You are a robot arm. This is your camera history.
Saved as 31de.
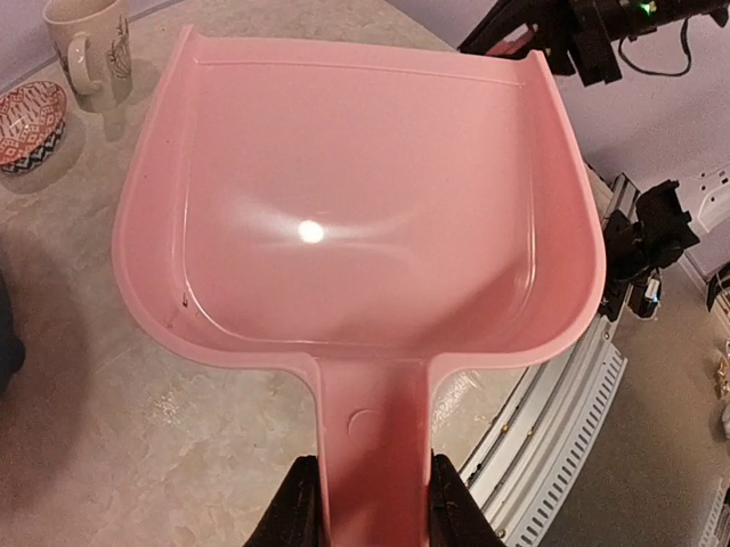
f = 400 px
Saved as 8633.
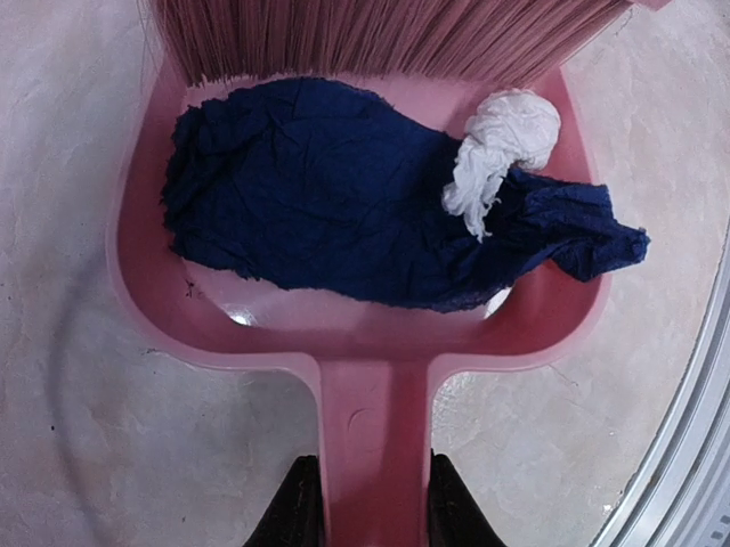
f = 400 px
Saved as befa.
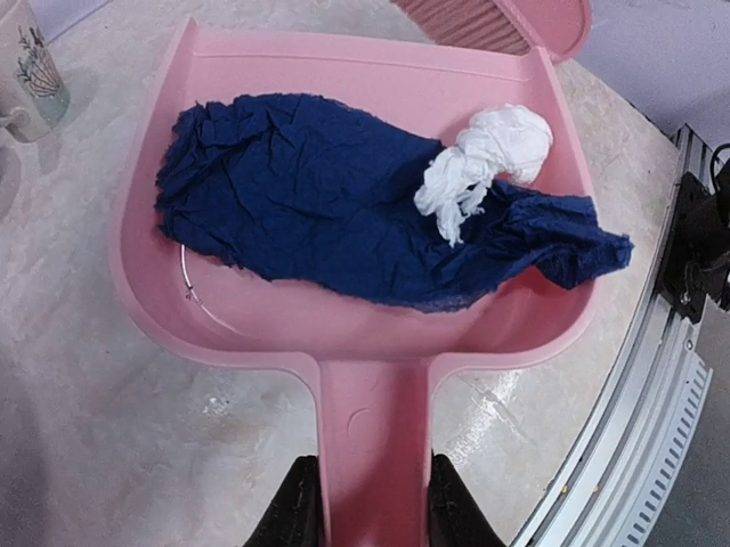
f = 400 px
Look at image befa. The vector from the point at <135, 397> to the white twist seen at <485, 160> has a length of 26 centimetres.
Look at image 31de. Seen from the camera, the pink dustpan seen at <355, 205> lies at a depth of 13 centimetres.
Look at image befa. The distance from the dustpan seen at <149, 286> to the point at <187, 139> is 5 centimetres.
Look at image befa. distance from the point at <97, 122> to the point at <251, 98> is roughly 30 centimetres
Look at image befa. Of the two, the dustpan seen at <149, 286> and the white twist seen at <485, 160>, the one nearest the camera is the dustpan.
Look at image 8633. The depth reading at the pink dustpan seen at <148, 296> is 9 centimetres.
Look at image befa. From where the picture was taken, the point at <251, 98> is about 12 centimetres away.
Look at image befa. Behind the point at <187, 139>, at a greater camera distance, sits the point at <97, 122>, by 19 centimetres.
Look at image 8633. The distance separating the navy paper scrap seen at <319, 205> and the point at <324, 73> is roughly 4 centimetres.
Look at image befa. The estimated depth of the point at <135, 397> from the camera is 24 centimetres.
